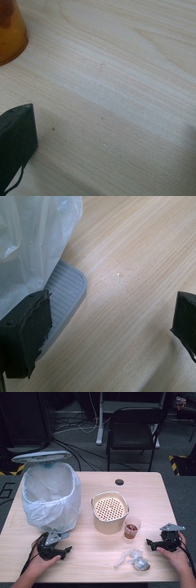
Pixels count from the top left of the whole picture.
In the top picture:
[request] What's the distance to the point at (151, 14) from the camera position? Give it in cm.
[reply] Around 14.2 cm
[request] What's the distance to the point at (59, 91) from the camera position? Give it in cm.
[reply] Around 11.1 cm
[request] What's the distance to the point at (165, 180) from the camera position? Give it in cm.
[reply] Around 8.5 cm
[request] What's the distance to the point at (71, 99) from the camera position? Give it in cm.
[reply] Around 10.8 cm
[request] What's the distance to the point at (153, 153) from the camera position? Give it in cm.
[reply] Around 9.1 cm
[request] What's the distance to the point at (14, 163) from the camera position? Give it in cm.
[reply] Around 6.5 cm
